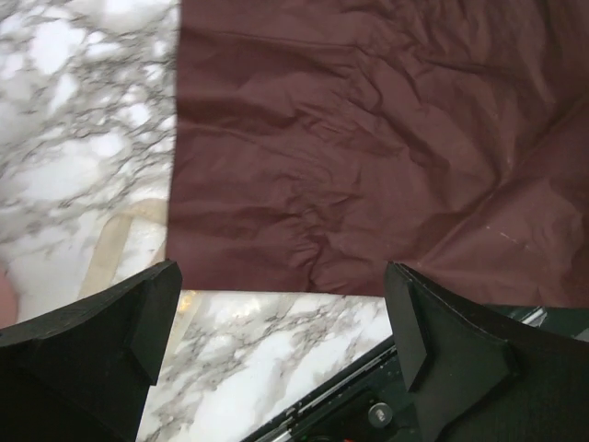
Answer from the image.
Estimate how far the maroon sheet at pixel 359,135 sits to the left or right of the gripper tips.
Answer:
I'd say 7.4 centimetres right.
Approach-axis distance from fingertips to the maroon sheet at pixel 359,135, please.
Answer:
Roughly 24.4 centimetres ahead of the tips.
